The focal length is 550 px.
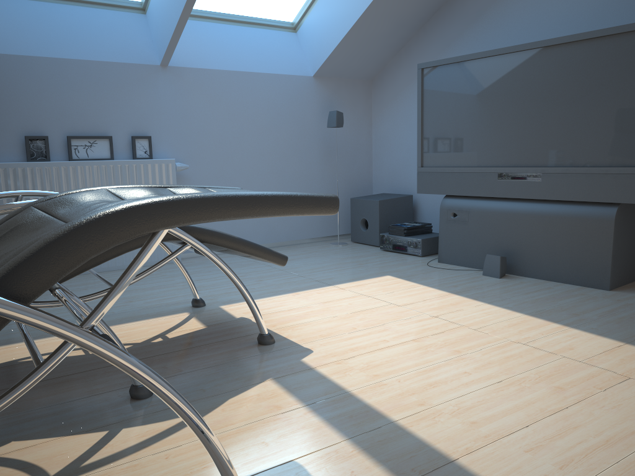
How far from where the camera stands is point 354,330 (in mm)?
2504

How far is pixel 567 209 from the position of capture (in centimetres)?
327

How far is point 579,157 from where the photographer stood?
320 cm

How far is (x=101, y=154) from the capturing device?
13.0ft

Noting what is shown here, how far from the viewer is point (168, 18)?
3.91m

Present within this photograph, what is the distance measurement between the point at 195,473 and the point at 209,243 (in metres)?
1.02

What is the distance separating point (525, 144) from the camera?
3.46 meters

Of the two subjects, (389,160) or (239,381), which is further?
(389,160)

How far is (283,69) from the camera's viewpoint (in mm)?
4786

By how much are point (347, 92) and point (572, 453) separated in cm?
421

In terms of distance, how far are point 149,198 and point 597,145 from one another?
9.24 ft

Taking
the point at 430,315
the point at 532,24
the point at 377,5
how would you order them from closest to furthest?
the point at 430,315, the point at 532,24, the point at 377,5

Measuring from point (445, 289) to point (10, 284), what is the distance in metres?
2.61

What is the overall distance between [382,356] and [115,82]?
2980 mm

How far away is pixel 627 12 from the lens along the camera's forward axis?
3316 millimetres

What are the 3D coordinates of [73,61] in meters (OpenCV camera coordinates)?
(-1.70, -1.23, 3.83)

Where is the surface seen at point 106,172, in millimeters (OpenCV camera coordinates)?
(-1499, -466, 3916)

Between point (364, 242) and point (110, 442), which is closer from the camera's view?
point (110, 442)

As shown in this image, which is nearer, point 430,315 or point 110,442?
point 110,442

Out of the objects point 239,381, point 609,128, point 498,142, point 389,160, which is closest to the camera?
point 239,381

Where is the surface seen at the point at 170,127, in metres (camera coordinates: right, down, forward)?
(-1.14, -0.86, 4.26)

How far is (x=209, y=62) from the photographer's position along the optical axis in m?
4.41

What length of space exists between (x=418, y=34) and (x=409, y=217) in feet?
5.21
